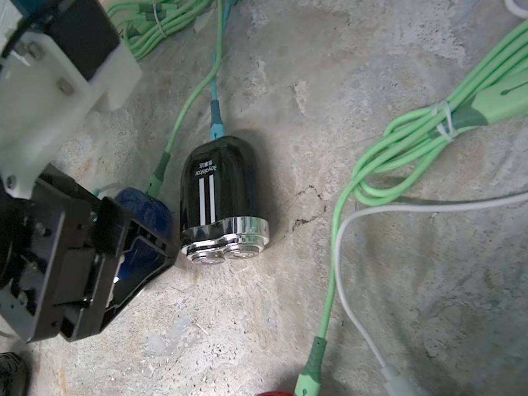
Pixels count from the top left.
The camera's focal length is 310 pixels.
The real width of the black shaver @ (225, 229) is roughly 49 millimetres.
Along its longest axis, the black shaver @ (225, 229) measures 70 millimetres.
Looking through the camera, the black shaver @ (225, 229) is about 178 millimetres away.
